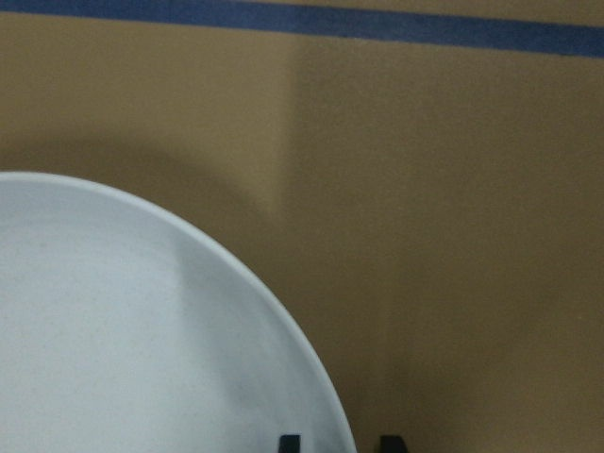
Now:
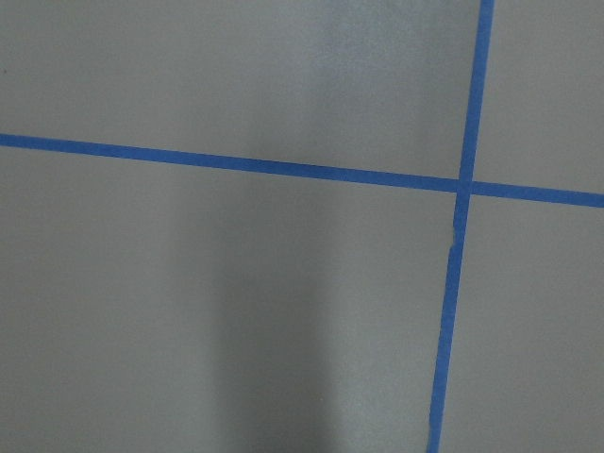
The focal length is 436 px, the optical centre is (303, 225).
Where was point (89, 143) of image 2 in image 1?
out of view
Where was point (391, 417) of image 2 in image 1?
out of view
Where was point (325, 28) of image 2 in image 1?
out of view
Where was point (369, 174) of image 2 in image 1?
[480, 26]
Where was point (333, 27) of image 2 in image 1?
out of view
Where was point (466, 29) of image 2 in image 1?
out of view
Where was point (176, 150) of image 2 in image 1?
out of view
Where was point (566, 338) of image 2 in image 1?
out of view
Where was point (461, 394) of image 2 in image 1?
out of view
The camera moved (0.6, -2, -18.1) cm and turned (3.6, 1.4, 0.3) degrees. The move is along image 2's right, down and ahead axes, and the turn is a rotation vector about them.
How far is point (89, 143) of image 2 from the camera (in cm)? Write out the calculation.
In image 1: out of view, so can't triangulate
Estimated depth ≈ 35.5 cm
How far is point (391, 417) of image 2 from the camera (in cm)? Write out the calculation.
In image 1: out of view, so can't triangulate
Estimated depth ≈ 33.7 cm
